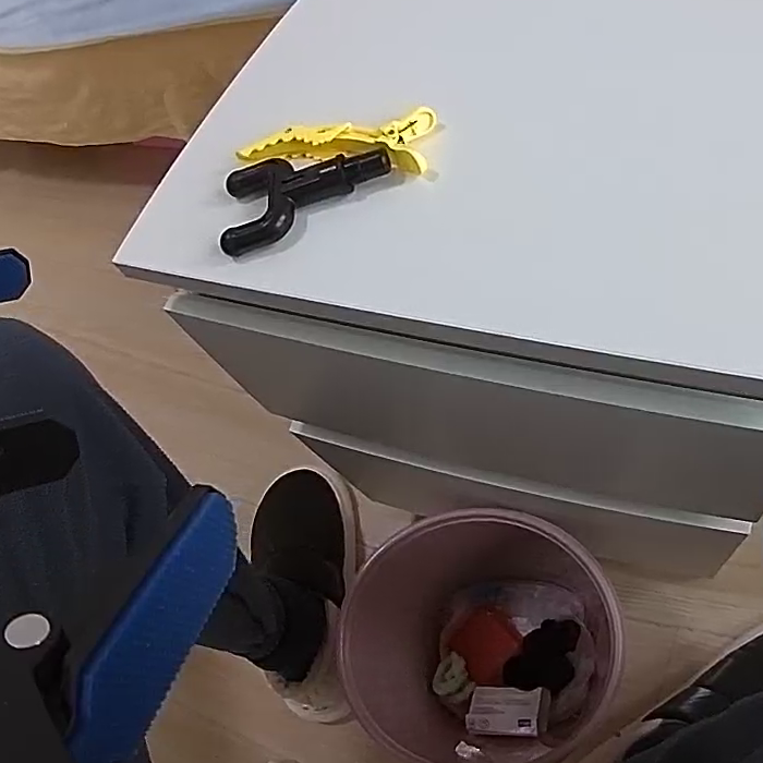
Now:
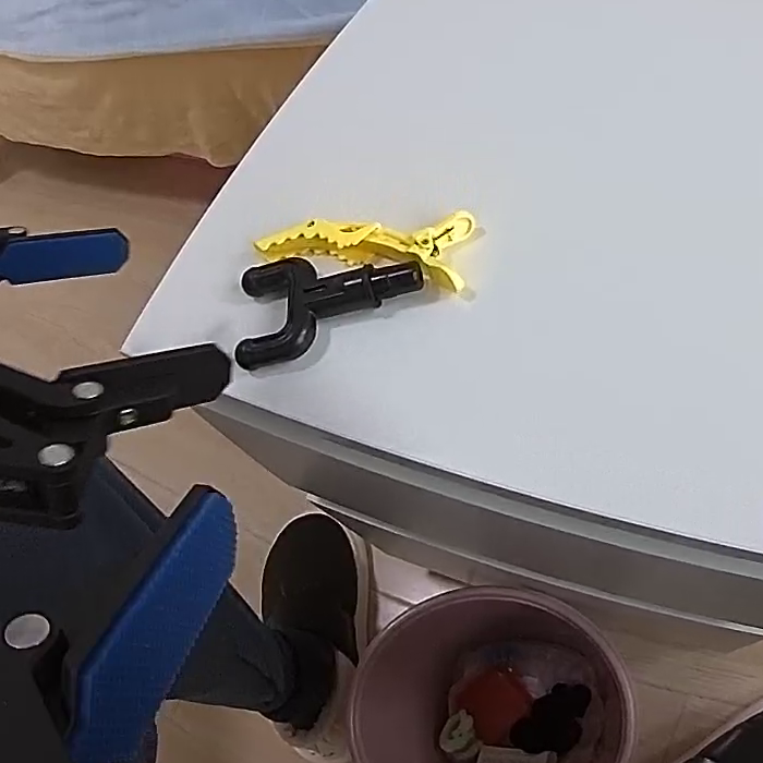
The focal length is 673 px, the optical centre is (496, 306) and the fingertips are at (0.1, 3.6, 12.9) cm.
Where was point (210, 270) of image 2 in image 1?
[195, 184]
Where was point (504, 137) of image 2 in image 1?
[460, 53]
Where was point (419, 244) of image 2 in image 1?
[385, 135]
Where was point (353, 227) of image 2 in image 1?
[326, 128]
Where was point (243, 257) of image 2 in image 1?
[225, 169]
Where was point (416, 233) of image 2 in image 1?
[383, 127]
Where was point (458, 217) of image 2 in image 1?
[420, 112]
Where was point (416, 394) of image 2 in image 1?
[387, 261]
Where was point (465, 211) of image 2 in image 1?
[427, 107]
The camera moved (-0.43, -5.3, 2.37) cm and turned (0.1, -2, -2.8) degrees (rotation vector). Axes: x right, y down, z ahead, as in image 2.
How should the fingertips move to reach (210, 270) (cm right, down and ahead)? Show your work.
Same point in image 1: (195, 184)
Lens distortion: too large to triangulate
Depth ≈ 30.6 cm
Right of the camera ≈ -13.9 cm
Down from the camera ≈ -1.7 cm
From the fingertips = (right, down, depth) - fingertips = (-13.9, -1.7, 30.6) - (0.1, 3.6, 12.9) = (-14.0, -5.3, 17.7) cm
Would closing now pinch that exact spot? no
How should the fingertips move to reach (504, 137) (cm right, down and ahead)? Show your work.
Same point in image 1: (460, 53)
Lens distortion: too large to triangulate
Depth ≈ 31.7 cm
Right of the camera = (x - centre x) × depth / focal length = (504 - 496) × 31.7 / 673 = 0.4 cm
Down from the camera = (y - centre y) × depth / focal length = (137 - 306) × 31.7 / 673 = -8.0 cm
From the fingertips = (right, down, depth) - fingertips = (0.4, -8.0, 31.7) - (0.1, 3.6, 12.9) = (0.3, -11.6, 18.8) cm
Would closing now pinch that exact spot? no
